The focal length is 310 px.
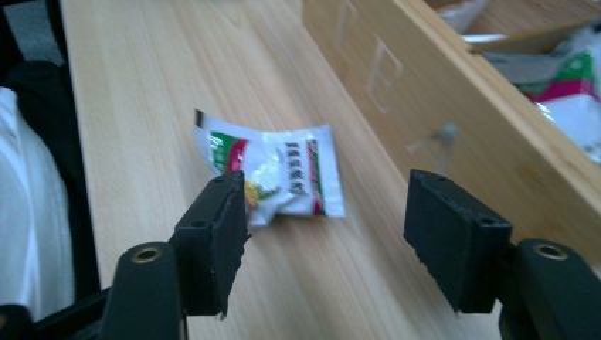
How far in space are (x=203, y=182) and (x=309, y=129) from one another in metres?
0.07

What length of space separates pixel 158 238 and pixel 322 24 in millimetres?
174

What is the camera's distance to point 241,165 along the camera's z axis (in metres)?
0.16

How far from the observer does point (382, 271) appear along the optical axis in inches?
5.76

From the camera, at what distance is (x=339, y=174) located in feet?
0.57

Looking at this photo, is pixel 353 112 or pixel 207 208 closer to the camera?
pixel 207 208

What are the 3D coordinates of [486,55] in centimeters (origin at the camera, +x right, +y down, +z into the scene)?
(7.2, -4.4, 11.8)

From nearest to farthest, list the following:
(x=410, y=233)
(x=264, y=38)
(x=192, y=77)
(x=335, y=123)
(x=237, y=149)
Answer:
(x=410, y=233) < (x=237, y=149) < (x=335, y=123) < (x=192, y=77) < (x=264, y=38)

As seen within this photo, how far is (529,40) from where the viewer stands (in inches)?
4.80

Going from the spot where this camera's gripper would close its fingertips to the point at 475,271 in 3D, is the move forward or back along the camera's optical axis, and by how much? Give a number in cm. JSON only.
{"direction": "back", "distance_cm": 4.2}

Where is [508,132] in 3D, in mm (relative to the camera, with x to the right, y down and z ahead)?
(70, -13, 103)

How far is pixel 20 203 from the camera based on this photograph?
0.584ft

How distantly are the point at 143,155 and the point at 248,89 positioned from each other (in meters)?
0.08

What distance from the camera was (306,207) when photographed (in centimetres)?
14.2

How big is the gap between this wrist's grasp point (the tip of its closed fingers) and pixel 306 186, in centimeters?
3.8

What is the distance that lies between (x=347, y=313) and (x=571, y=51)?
0.484 feet

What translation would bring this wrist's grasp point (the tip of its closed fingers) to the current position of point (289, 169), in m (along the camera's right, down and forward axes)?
(-0.014, -0.007, 0.052)

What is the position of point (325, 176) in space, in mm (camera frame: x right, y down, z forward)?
(13, 3, 160)

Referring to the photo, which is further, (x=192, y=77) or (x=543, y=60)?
(x=192, y=77)

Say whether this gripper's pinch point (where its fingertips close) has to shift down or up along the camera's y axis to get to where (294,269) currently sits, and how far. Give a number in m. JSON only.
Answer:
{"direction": "down", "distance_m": 0.041}

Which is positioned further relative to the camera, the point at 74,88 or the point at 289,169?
the point at 74,88

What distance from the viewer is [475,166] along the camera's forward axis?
0.398ft

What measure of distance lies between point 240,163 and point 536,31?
14.3cm

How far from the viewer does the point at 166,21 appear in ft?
0.82

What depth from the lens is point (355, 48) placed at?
183mm

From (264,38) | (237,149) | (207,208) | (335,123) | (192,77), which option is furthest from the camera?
(264,38)

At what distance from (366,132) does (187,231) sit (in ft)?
0.48
